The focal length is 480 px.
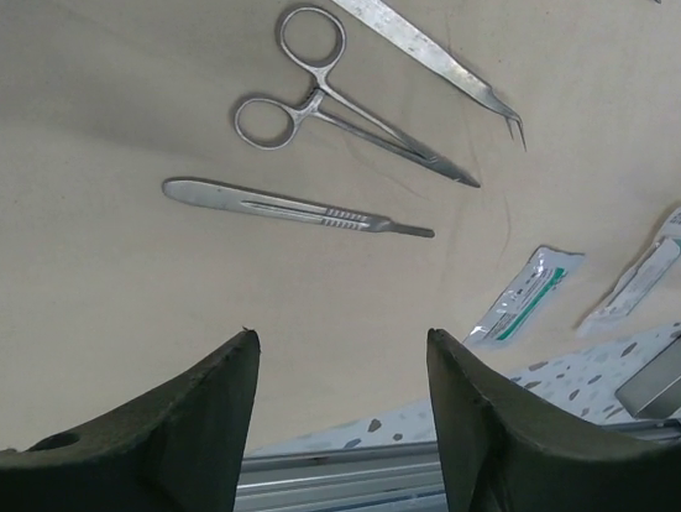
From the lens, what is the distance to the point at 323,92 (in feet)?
0.614

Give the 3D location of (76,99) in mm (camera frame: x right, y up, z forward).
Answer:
(-89, 53, 167)

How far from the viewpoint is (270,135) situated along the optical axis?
0.639 feet

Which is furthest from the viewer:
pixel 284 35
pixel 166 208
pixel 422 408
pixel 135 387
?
pixel 422 408

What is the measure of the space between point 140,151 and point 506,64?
0.154 metres

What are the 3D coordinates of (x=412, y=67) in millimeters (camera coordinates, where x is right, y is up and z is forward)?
(29, 76, 193)

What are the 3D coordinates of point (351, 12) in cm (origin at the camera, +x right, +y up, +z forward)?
(0.4, 8.7, 17.3)

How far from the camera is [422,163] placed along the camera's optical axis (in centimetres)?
22.3

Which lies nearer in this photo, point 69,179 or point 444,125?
point 69,179

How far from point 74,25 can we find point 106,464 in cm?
14.3

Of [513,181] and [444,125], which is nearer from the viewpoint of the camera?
[444,125]

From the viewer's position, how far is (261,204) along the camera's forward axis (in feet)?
0.701

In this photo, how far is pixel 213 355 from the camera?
0.399 ft

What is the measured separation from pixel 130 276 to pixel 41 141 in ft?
0.225

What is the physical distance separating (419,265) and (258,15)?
0.155m

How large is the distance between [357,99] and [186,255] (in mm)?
102

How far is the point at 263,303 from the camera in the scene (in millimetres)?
255

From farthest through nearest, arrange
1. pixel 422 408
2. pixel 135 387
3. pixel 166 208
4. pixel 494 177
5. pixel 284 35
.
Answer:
pixel 422 408, pixel 135 387, pixel 494 177, pixel 166 208, pixel 284 35

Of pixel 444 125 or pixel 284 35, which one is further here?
pixel 444 125

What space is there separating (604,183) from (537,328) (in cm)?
12.8

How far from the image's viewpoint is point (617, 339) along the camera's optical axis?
420 mm

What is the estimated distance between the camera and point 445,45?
191mm

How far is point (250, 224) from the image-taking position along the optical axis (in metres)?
0.220
